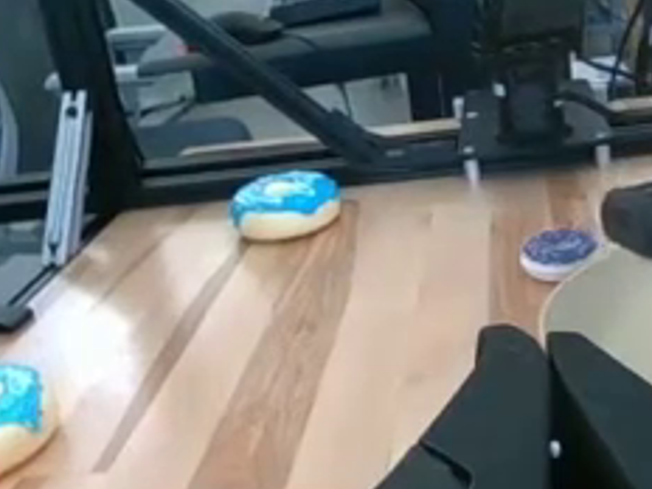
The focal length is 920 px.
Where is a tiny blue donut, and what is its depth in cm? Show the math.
Location: (288, 203)
Opposite edges: (231, 206), (338, 206)
Span in pixels = 338 - 231 = 107 px
True span: about 8.0 cm
Distance from the camera = focal length * true span / span in pixels = 920 * 8.0 / 107 = 68.8 cm
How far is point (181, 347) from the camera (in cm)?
53.7
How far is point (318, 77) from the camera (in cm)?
114.3
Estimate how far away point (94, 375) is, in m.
0.517
